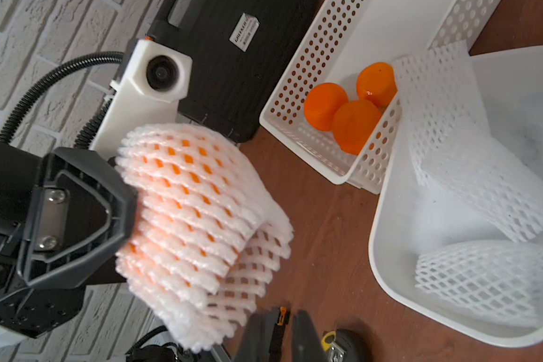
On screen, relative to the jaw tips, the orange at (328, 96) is higher.
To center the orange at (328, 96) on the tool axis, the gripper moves 7.1 cm right and 6.0 cm down.
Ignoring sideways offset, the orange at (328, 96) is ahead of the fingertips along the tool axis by 41.1 cm.
